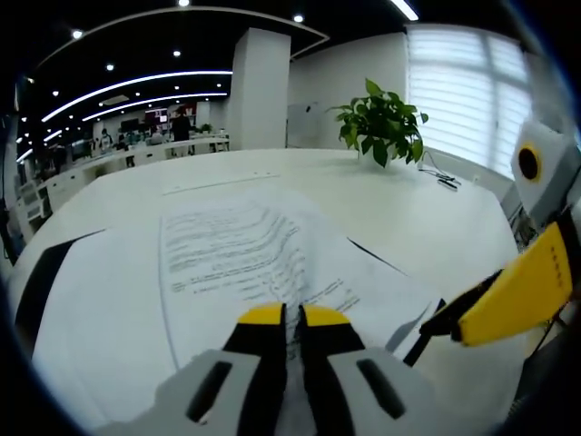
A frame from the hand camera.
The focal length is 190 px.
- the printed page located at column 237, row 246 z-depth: 0.179 meters.
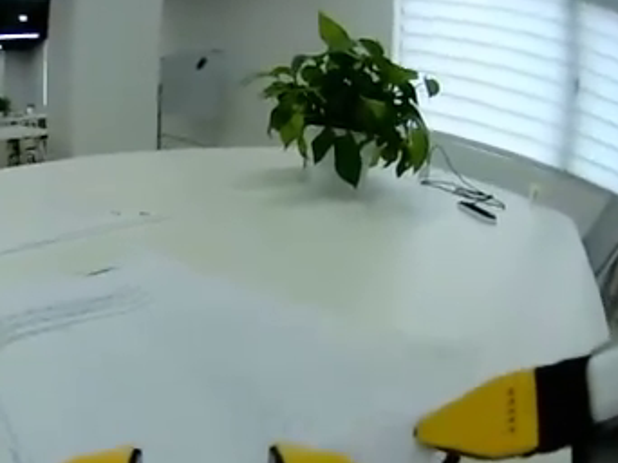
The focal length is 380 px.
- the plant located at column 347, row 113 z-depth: 0.720 meters.
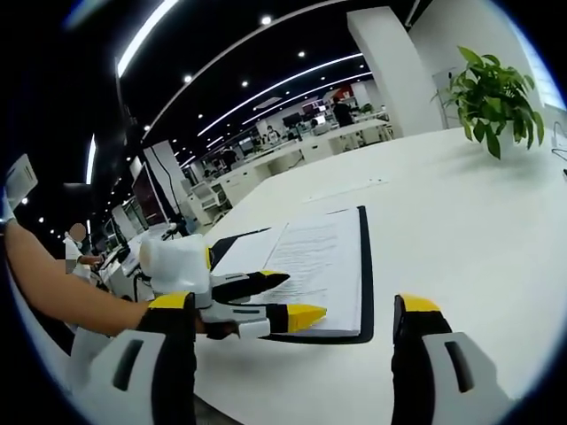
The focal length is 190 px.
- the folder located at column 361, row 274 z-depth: 0.248 meters.
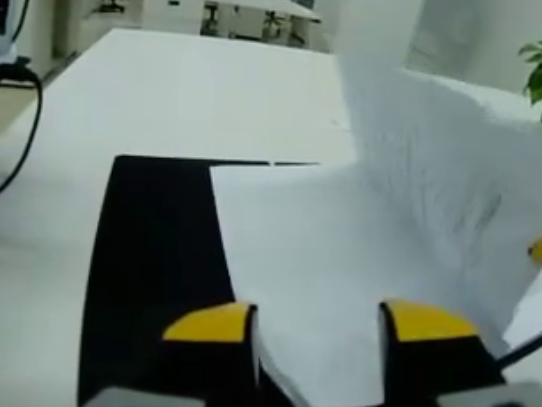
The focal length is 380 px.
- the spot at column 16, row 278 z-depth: 0.233 meters.
